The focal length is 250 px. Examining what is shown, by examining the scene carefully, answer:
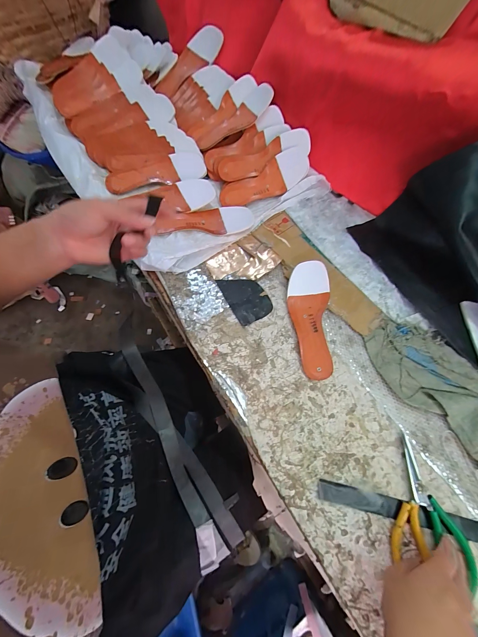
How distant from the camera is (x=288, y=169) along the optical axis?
1.936 feet

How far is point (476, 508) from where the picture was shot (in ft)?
1.20

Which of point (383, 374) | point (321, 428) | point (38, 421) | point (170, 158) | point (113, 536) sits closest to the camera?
point (38, 421)

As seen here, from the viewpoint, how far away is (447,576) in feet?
0.90

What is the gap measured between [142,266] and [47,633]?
45.5cm

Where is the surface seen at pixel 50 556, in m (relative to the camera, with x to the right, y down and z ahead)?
(-0.137, 0.173, 0.181)

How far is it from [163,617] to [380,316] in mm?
580

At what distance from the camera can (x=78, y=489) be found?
224 mm

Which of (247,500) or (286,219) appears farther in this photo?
(286,219)

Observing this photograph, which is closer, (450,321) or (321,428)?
(321,428)

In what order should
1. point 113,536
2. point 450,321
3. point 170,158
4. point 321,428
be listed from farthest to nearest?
point 170,158 → point 450,321 → point 321,428 → point 113,536

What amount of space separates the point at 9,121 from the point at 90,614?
1374 millimetres

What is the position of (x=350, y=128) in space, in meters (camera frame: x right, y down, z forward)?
(0.235, -0.401, 0.526)

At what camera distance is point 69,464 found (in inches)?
9.08

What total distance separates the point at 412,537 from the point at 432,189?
58.8cm

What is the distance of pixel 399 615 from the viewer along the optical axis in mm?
263

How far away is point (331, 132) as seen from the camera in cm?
54.7

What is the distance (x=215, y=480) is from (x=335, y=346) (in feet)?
1.02

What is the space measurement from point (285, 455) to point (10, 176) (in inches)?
72.00

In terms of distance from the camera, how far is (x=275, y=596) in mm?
795

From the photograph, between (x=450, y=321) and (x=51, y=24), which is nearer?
(x=450, y=321)

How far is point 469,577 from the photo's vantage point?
320 mm

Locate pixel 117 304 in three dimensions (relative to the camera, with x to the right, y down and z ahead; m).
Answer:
(-0.622, -0.070, 1.279)
